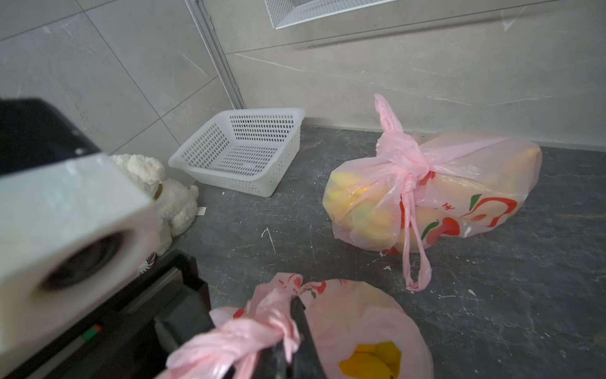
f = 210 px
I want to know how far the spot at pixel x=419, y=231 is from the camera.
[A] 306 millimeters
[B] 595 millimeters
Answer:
A
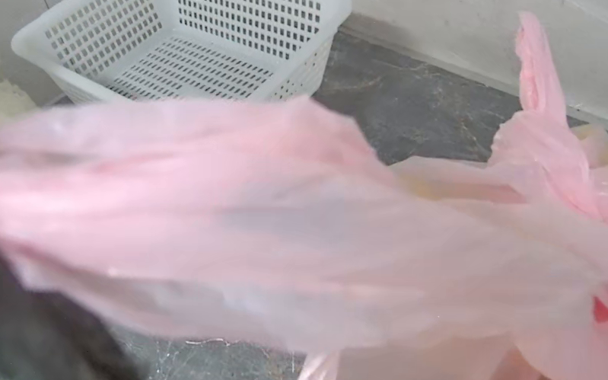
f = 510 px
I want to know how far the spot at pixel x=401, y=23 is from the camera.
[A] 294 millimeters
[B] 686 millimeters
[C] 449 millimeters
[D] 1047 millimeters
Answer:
B
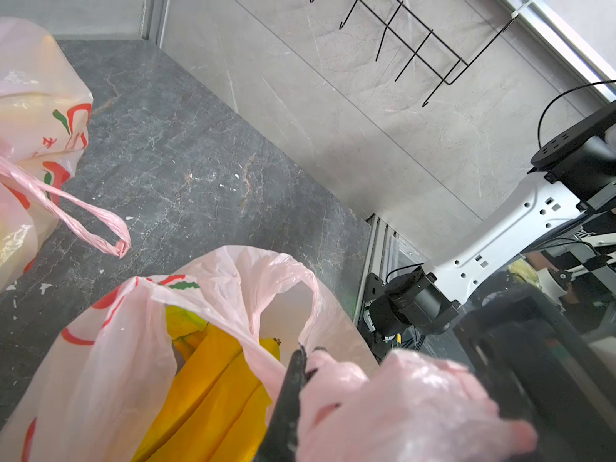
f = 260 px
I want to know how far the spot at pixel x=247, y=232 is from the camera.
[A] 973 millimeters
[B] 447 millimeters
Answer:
B
